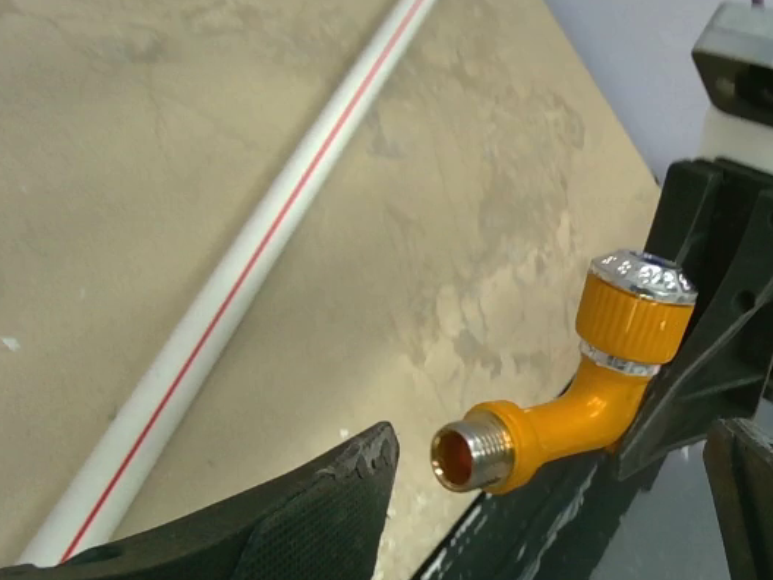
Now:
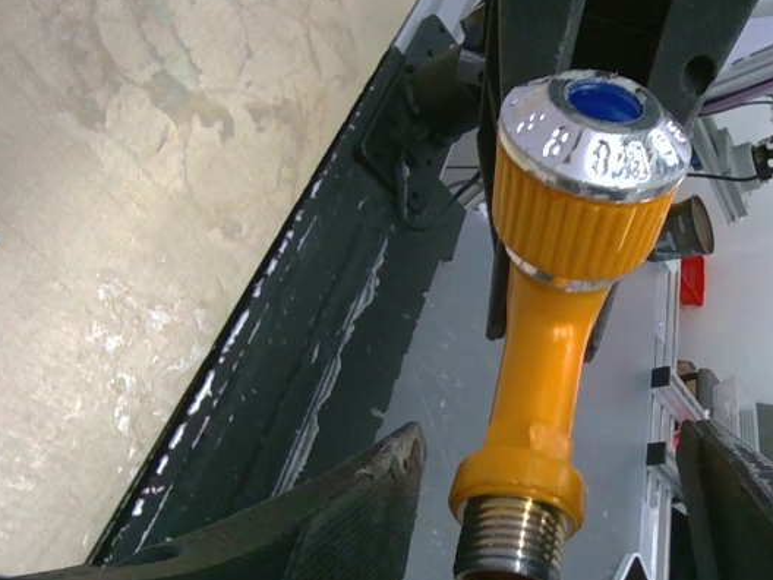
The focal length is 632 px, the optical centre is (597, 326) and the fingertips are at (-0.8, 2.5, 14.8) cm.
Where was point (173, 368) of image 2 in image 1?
[420, 540]
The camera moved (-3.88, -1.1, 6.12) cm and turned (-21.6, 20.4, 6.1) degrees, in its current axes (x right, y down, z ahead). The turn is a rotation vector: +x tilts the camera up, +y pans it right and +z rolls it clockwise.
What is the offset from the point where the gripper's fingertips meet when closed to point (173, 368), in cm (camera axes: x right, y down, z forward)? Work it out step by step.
In image 1: (420, 540)
Lens distortion: small, but the point shifts too little to triangulate reliably
Depth ≈ 30.6 cm
Right of the camera ≈ -20.8 cm
Down from the camera ≈ 2.0 cm
Offset = (right, down, depth) − fingertips = (-20.8, 2.0, 30.6) − (-0.8, 2.5, 14.8) = (-20.0, -0.5, 15.8) cm
If I closed now, would that point be between the fingertips? no
